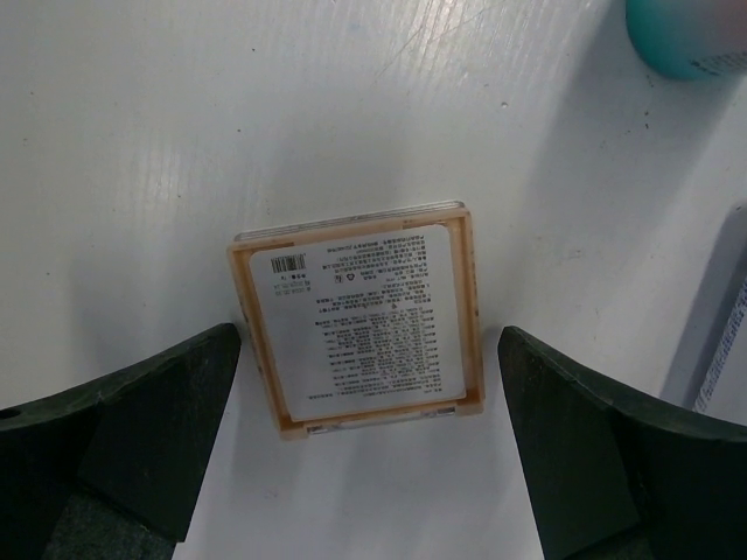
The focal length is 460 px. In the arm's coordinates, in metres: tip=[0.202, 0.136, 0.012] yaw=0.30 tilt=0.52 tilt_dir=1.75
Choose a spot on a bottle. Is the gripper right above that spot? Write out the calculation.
Bottle: pixel (689, 40)
Spot straight below the gripper: (365, 335)
Error right in the picture: about 0.077 m
Error up in the picture: about 0.085 m
Picture right, in the arm's axes = (cos(yaw), sin(yaw)) = (cos(0.30), sin(0.30)) = (0.955, 0.296)
Picture up, in the arm's axes = (-sin(yaw), cos(yaw)) = (-0.296, 0.955)
Move = error right * picture right + error up * picture up = 0.077 * (0.955, 0.296) + 0.085 * (-0.296, 0.955) = (0.048, 0.104) m
New position = tip + move = (0.202, 0.136) + (0.048, 0.104) = (0.250, 0.240) m
Distance to move = sqrt(0.048^2 + 0.104^2) = 0.115 m
Lined up (within 0.02 m)? 0.115 >= 0.02, so no
